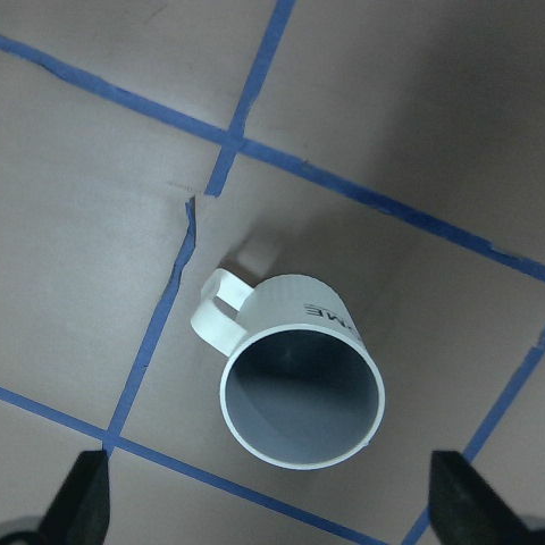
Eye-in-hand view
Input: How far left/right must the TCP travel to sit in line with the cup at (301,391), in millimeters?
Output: It's 37 mm right.
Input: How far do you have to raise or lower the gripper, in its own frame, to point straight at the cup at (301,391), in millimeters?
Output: You'd move 41 mm down.
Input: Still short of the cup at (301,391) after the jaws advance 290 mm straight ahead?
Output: No.
